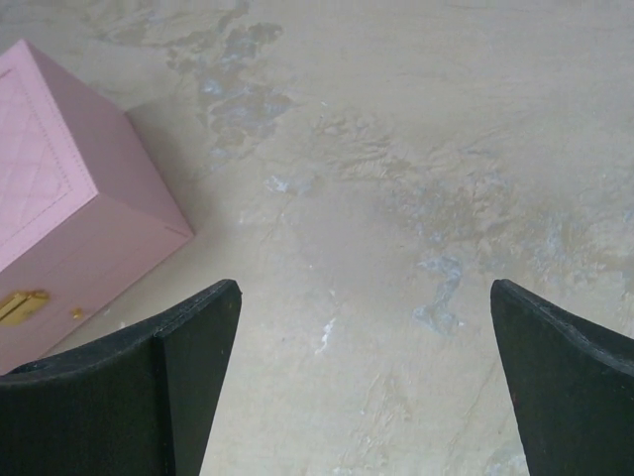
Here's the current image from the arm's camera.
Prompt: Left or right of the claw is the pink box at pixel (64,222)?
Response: left

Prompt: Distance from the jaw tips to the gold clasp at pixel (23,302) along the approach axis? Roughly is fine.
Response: roughly 8 cm

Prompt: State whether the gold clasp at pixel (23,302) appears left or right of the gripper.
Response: left

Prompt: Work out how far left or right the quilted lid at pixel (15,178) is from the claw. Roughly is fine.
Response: 25 cm left

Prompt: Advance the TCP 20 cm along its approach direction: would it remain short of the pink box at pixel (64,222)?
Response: no

